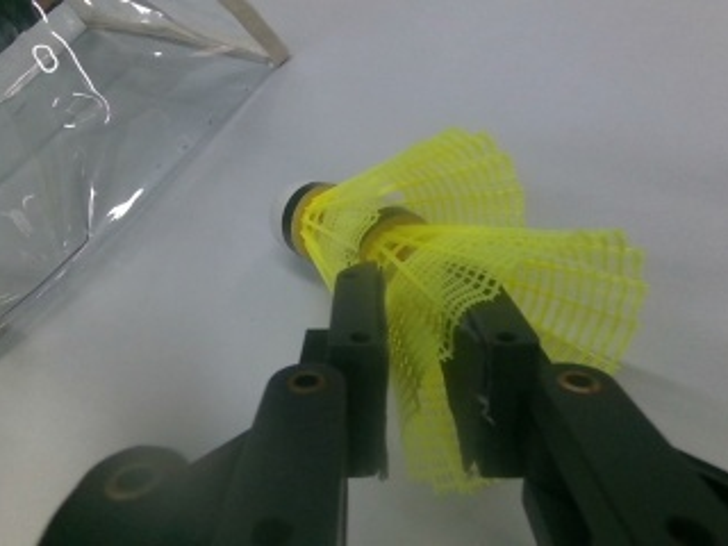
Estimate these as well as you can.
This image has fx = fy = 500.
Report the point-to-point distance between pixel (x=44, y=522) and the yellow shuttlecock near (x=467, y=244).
15.6 cm
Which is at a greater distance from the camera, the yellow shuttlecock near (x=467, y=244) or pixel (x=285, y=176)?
pixel (x=285, y=176)
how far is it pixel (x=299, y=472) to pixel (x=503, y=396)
3.4 cm
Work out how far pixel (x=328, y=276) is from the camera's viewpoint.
13.6 cm
